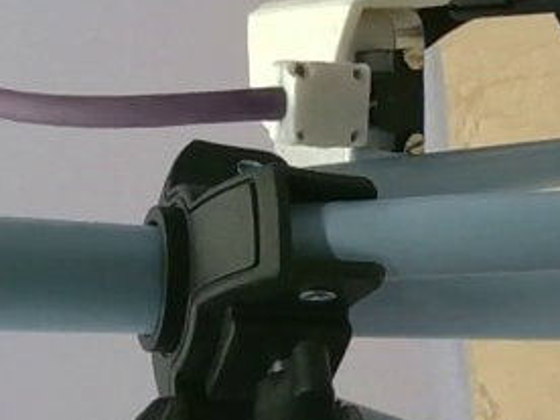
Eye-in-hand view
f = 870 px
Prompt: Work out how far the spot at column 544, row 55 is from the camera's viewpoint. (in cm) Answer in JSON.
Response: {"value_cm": 57.0}

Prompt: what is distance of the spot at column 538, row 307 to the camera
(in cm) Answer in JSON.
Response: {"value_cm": 14.9}

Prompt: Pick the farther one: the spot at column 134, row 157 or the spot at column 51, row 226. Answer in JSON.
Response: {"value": "spot at column 134, row 157"}

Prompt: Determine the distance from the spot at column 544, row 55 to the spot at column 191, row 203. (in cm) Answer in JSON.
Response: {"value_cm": 47.8}

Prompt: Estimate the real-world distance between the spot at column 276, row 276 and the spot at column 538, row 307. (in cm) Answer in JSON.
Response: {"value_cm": 5.2}

